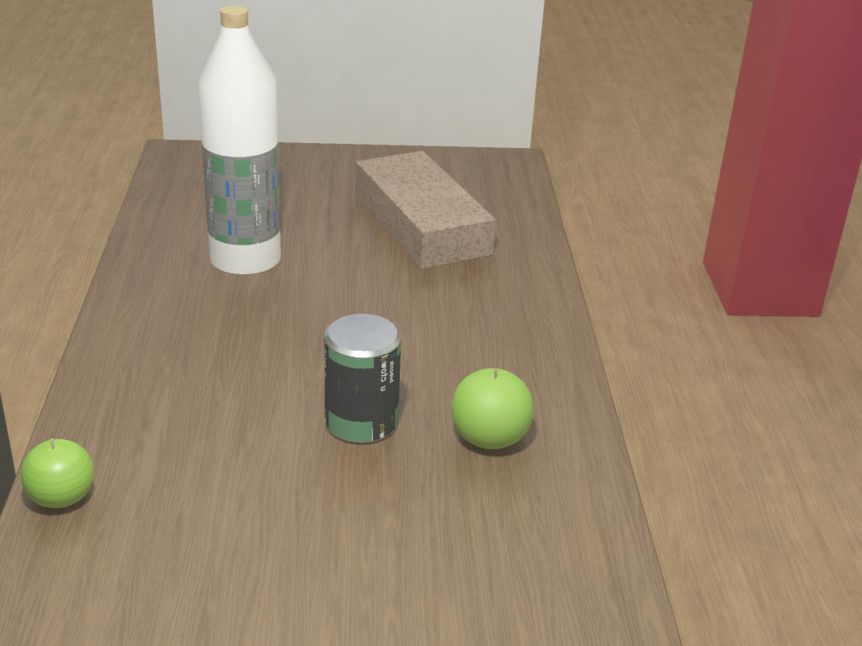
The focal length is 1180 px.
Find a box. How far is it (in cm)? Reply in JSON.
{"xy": [424, 209], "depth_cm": 148.4}
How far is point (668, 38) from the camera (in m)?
4.24
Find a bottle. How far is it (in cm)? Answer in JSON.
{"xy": [240, 150], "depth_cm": 134.5}
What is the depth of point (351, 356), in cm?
111.0
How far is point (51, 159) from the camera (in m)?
3.19
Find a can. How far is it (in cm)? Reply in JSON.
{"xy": [362, 378], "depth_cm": 112.2}
